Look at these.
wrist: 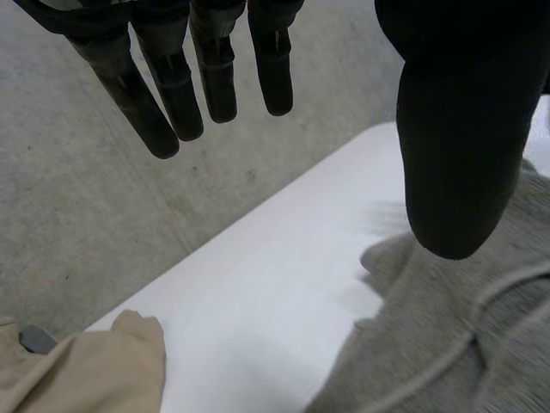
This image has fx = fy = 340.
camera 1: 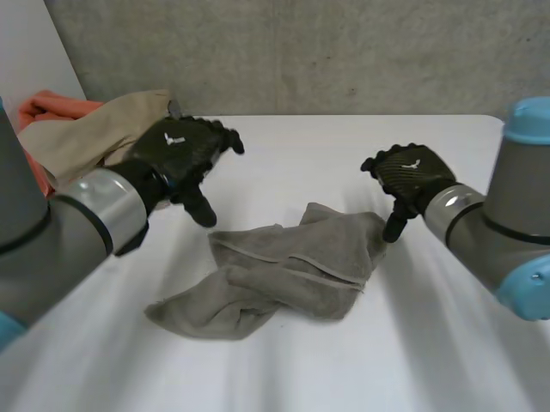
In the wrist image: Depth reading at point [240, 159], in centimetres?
78 centimetres
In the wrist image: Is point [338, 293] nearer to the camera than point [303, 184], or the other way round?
point [338, 293]
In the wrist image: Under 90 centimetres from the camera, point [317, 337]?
yes
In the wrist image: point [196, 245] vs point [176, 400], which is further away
point [196, 245]
